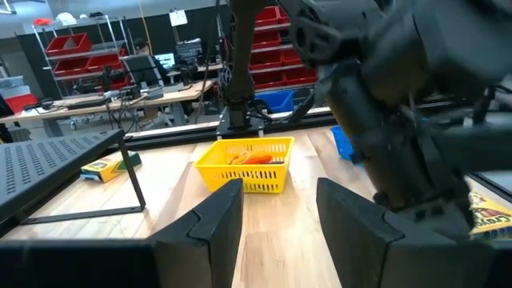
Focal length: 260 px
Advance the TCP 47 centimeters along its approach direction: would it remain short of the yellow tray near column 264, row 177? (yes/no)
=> No
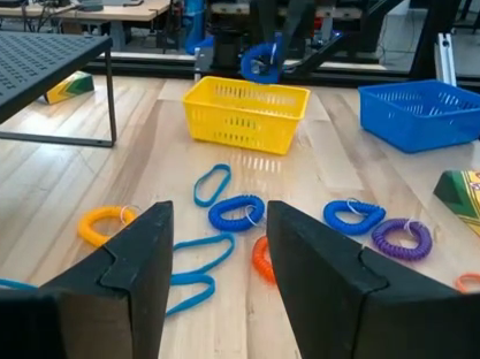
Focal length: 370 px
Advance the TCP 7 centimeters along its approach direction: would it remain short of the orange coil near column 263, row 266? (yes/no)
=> Yes
